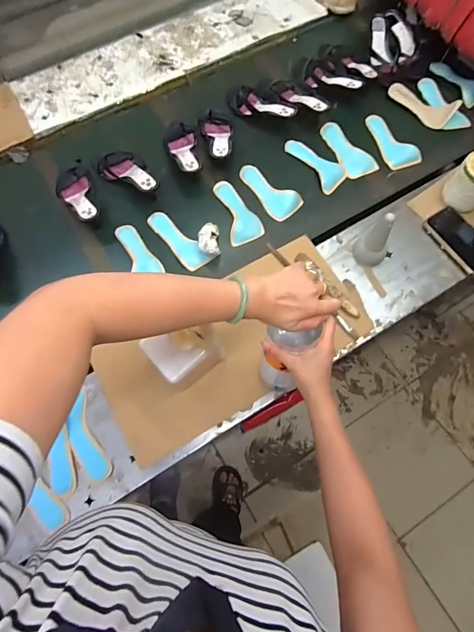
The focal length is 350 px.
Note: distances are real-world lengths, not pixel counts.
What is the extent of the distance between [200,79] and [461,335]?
138.4 centimetres

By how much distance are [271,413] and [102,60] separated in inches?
49.62

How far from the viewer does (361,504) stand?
44.3 cm

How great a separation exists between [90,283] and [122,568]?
220 millimetres

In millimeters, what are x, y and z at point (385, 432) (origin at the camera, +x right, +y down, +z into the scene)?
(581, 454, 1386)

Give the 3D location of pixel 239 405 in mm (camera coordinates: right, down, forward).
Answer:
(5, 167, 659)

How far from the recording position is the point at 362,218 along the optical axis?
803mm

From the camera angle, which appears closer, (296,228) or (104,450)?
(104,450)

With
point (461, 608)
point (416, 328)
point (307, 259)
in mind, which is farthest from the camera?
point (416, 328)

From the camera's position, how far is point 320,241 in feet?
2.62

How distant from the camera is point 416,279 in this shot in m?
0.75

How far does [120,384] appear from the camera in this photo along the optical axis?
669 millimetres

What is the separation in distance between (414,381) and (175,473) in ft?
3.31

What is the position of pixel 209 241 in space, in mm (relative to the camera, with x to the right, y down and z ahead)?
(-58, -159, 756)

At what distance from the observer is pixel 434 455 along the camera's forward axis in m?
1.34

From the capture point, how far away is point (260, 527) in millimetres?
1264

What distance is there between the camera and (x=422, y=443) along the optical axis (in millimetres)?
1362

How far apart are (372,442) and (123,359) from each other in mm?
1106

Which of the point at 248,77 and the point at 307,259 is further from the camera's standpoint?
the point at 248,77

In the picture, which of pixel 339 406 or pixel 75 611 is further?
pixel 339 406

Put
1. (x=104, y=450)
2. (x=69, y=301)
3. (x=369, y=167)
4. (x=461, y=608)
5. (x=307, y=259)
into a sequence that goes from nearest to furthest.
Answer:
1. (x=69, y=301)
2. (x=104, y=450)
3. (x=307, y=259)
4. (x=369, y=167)
5. (x=461, y=608)

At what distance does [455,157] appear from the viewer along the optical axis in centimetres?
88.8

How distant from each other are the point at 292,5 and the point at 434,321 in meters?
1.26
